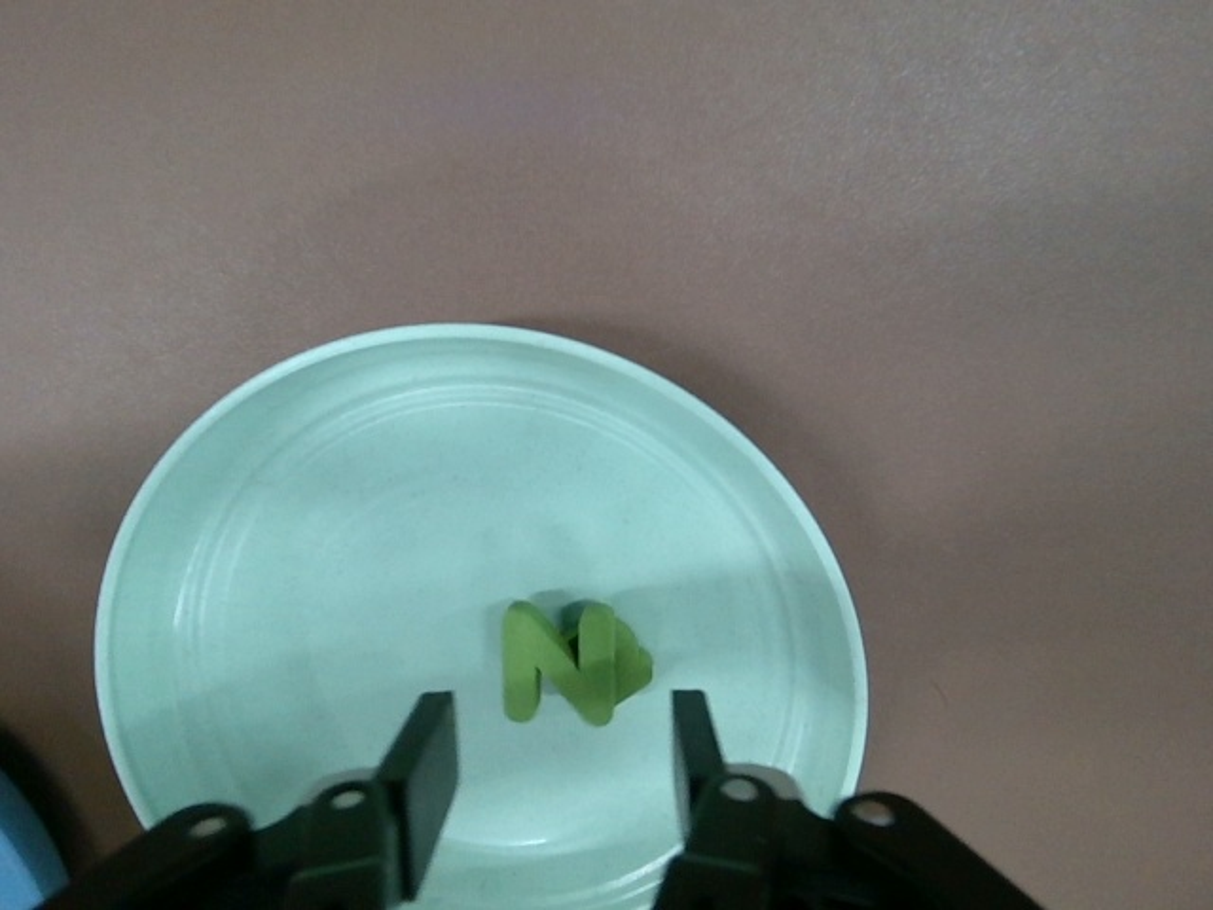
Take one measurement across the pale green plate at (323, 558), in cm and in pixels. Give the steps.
True span ≈ 18.9 cm
Edges: (99, 611), (855, 621)
Span in the image = √((855 - 99)² + (621 - 611)²) = 756 px
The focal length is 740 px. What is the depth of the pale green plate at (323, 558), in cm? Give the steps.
Distance from the camera = focal length · true span / span in the image = 740 · 18.9 / 756 = 18.5 cm
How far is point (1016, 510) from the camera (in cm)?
19.6
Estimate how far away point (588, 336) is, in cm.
19.1
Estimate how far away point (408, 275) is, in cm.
19.0
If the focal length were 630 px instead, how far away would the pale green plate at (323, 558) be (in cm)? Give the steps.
Distance from the camera = focal length · true span / span in the image = 630 · 18.9 / 756 = 15.8 cm
